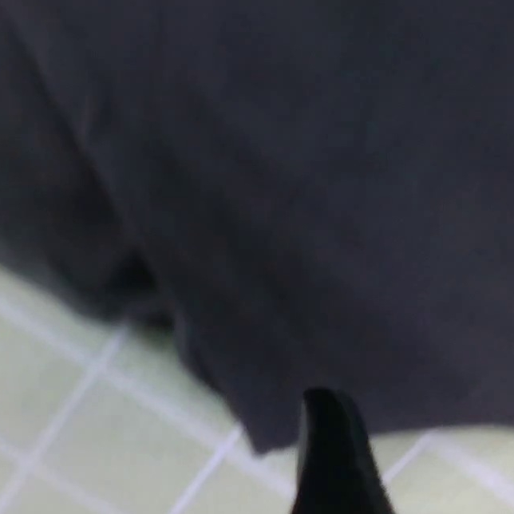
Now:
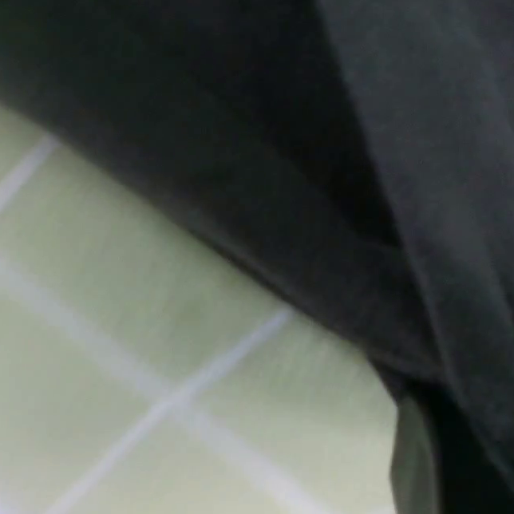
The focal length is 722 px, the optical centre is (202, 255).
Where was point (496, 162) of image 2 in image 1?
[181, 302]
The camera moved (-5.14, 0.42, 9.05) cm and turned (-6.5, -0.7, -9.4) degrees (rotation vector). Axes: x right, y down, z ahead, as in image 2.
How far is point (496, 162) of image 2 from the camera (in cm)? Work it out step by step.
Match in image 1: (181, 302)
Lens distortion: small
Corrected for the turn = (181, 302) rotated by (6.5, 0.7, 9.4) degrees = (189, 217)
Disparity in x = 189 - 496 = -307 px
Pixels from centre = 189 - 202 = -13 px
Depth = (focal length × move right - pixels from centre × move ahead) / disparity = (722 × (-5.14) - (-13) × 9.05) / (-307) = (-3711.08 - (-117.65)) / (-307) = -3593.43 / (-307) = 11.7 cm
